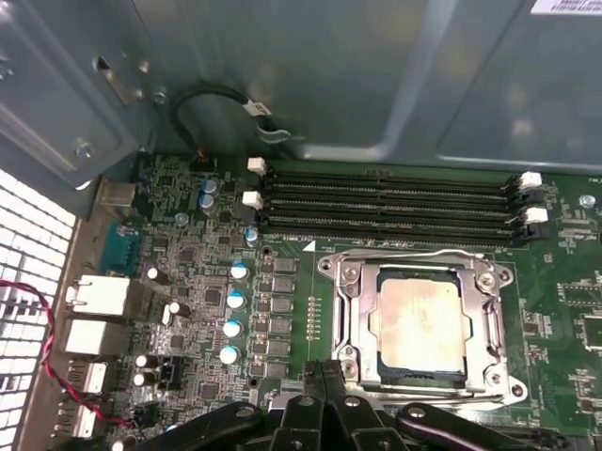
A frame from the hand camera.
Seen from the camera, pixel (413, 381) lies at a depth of 17.6cm.
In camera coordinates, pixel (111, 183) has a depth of 18.8cm.
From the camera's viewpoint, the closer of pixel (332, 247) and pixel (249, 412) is pixel (249, 412).
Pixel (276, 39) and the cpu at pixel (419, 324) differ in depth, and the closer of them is pixel (276, 39).
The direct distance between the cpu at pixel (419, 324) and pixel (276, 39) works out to 14.2cm.
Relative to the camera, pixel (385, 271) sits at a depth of 19.3cm.
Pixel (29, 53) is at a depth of 10.9cm.
